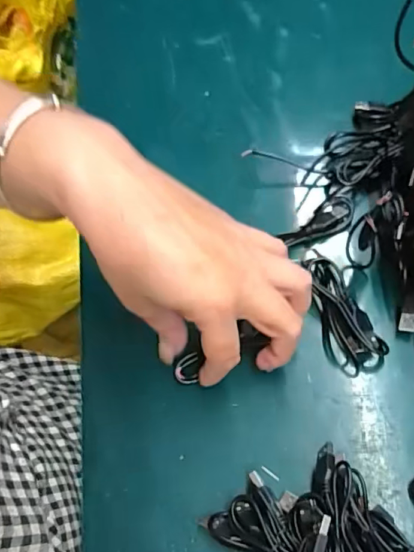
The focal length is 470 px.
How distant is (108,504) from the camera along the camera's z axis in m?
0.293

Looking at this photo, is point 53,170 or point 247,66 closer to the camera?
point 53,170

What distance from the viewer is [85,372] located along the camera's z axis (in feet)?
1.092

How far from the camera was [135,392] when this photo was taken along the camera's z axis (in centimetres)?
32.8

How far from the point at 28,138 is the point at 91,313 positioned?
10.9 cm

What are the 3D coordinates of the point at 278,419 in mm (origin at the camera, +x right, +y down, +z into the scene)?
(49, 101, 309)

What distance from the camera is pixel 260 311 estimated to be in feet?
0.914

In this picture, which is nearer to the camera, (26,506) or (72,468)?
(26,506)

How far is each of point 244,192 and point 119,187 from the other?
0.172 meters

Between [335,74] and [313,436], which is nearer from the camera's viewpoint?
[313,436]

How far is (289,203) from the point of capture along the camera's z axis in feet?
1.360

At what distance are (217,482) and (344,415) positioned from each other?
0.325ft

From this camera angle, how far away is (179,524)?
0.279 meters

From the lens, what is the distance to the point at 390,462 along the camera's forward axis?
27.8cm

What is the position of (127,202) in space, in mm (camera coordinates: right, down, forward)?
(-36, -30, 267)

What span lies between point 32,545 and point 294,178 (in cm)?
32.2

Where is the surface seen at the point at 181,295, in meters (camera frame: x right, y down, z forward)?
(-0.011, 0.015, 0.262)

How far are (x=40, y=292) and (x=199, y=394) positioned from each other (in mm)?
237

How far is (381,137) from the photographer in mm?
416

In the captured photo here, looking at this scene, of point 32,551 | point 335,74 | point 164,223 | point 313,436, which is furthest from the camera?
point 335,74

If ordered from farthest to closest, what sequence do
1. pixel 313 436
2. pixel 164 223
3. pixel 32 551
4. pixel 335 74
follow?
pixel 335 74
pixel 313 436
pixel 164 223
pixel 32 551

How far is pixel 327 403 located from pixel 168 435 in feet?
0.370

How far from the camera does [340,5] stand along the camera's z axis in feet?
1.711
